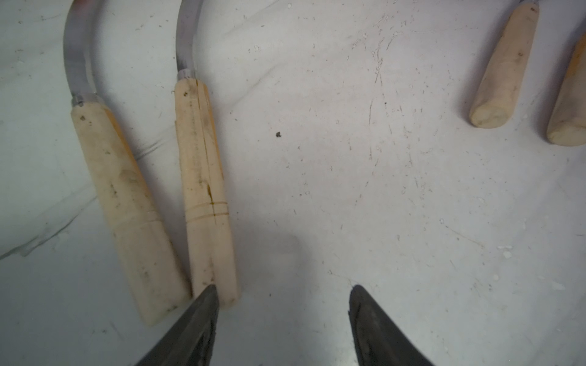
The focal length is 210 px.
**Question:** Say whether the arm needs to shift left or right to align with the cracked-handled sickle at [212, 263].
[A] left
[B] right
**Answer:** [A]

**Question:** How far ahead of your fingertips is the cracked-handled sickle at [212, 263], counting only the way the gripper faces?
**Answer:** 1.6 centimetres

